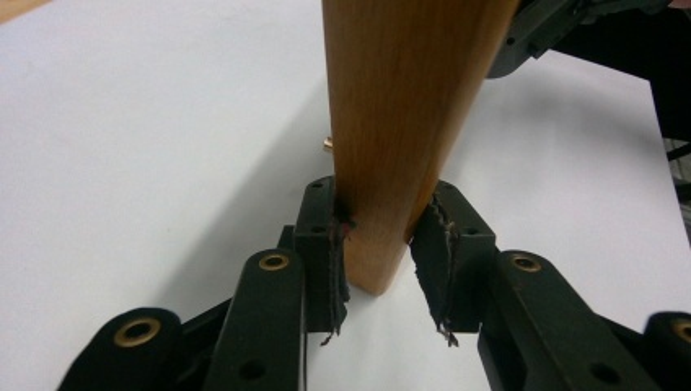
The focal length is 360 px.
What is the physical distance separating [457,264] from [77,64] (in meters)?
0.30

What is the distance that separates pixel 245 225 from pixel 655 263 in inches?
9.27

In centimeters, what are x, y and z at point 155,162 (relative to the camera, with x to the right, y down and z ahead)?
(-11.1, -2.0, 20.6)

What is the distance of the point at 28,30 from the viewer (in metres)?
0.27

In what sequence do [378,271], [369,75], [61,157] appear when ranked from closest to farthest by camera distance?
[369,75], [378,271], [61,157]

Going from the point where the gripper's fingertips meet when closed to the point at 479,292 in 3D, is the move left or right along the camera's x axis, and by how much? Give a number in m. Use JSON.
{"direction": "right", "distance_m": 0.020}

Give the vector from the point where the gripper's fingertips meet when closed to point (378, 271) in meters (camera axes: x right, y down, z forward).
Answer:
(0.003, 0.020, 0.017)

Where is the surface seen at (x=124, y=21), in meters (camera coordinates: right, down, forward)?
(-0.181, -0.142, 0.287)

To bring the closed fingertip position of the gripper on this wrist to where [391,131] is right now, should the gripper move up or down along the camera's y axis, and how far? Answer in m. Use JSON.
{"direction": "up", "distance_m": 0.020}

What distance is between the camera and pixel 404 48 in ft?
0.17

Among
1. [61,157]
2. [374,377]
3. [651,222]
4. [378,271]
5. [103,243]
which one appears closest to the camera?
[378,271]

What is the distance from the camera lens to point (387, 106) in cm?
6.2

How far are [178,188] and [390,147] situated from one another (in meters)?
0.16

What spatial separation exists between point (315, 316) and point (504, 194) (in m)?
0.18

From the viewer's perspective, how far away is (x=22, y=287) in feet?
0.51

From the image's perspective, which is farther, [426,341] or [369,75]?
[426,341]

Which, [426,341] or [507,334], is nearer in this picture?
[507,334]

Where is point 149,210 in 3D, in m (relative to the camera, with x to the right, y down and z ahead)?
(-0.104, 0.008, 0.186)

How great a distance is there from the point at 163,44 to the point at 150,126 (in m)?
0.09

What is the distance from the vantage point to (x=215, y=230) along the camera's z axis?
18.4cm

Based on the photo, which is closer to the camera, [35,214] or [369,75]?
[369,75]

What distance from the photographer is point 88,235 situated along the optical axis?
0.17m

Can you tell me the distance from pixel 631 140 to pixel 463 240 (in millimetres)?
285

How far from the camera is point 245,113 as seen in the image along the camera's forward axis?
239 mm

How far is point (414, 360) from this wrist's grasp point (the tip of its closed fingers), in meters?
0.08

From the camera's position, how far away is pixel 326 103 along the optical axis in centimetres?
25.6

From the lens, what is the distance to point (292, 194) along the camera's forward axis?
0.20m
